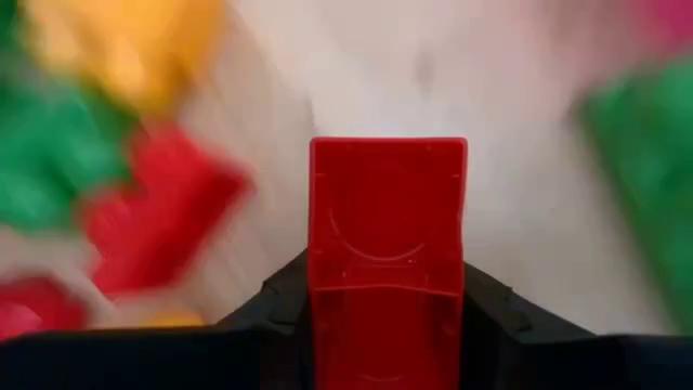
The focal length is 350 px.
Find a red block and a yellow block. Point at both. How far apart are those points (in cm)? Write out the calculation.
Red block: at (386, 269), depth ≈ 7.3 cm
Yellow block: at (135, 43), depth ≈ 13.0 cm
Offset across the image ≈ 11.3 cm
Depth offset = 13.0 − 7.3 = 5.7 cm
Total distance = √(offset across the image² + depth offset²) = √(11.3² + 5.7²) = 12.7 cm
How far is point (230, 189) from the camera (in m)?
0.14
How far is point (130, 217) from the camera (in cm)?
12.8
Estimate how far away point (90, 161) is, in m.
0.13
